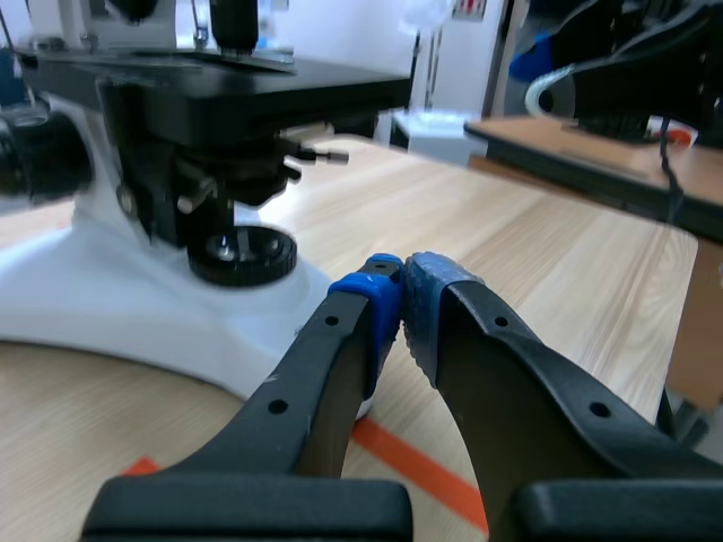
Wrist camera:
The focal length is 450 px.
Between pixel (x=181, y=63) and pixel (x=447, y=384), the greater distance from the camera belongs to pixel (x=181, y=63).
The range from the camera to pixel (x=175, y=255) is 27.2 centimeters.
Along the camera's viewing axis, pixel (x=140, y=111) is 16.3 centimeters out.
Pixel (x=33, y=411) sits 25.4 centimeters from the camera.
